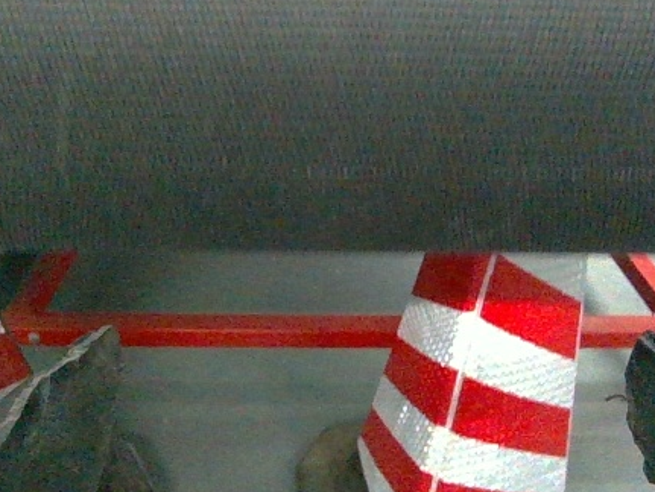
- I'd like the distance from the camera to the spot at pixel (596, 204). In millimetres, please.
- About 146 millimeters.
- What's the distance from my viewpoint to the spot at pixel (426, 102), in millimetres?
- It's roughly 134 millimeters from the lens.
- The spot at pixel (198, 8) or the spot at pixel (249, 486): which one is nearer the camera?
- Closer: the spot at pixel (198, 8)
